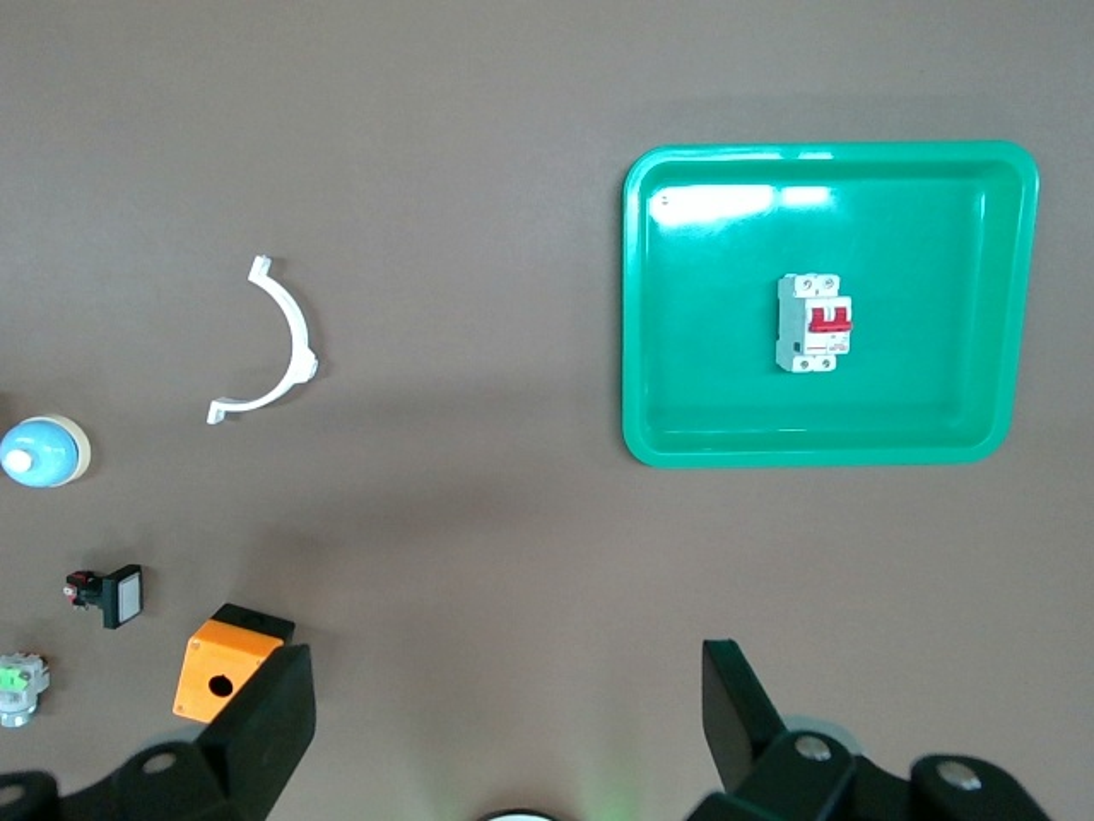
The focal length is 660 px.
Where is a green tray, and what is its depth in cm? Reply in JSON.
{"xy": [920, 226], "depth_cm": 55.6}
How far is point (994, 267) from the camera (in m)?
0.55
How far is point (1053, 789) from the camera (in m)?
0.66
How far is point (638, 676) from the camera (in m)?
0.64
